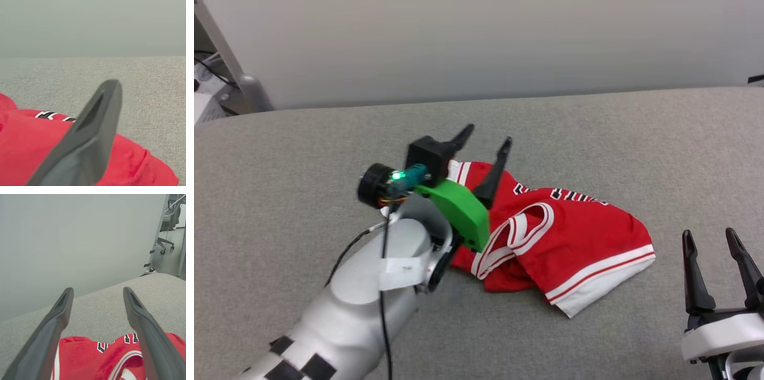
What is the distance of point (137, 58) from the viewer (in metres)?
0.458

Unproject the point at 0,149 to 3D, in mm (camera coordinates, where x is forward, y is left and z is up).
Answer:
(226, 57, -36)

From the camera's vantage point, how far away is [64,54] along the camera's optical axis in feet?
2.526

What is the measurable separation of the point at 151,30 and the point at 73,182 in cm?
62.8

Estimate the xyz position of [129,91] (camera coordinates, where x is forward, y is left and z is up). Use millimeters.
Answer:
(375, -44, 1)

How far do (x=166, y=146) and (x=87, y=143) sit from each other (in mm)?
217

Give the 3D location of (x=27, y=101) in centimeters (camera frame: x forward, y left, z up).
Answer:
(39.2, 7.1, -0.8)

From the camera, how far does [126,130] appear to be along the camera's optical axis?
1.036 feet

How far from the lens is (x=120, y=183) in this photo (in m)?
0.218

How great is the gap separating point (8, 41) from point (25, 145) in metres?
0.602

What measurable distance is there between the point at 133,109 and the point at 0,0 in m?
0.508

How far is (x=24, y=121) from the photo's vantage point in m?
0.249

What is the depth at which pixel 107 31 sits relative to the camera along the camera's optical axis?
704 millimetres

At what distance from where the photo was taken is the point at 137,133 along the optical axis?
1.016ft

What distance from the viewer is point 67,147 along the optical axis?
0.084 meters

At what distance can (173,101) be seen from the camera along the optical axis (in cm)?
34.4
